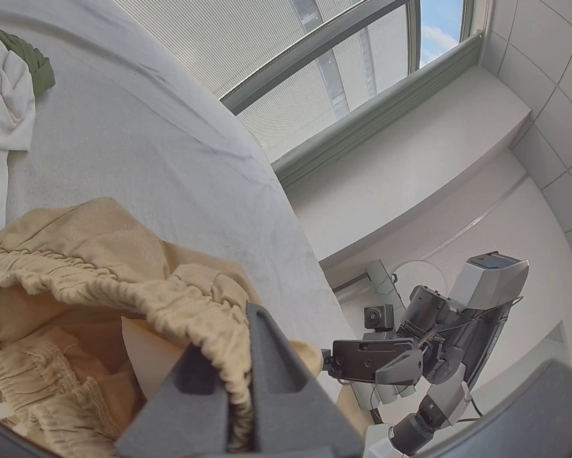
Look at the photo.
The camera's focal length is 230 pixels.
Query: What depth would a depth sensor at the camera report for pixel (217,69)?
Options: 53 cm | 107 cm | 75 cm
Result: 107 cm
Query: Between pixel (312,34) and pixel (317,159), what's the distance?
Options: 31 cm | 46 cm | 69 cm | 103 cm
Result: 103 cm
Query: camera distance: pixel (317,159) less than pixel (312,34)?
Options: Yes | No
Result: No
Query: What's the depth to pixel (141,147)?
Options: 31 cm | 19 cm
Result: 31 cm
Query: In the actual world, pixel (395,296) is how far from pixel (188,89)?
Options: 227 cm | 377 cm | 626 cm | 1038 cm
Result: 227 cm
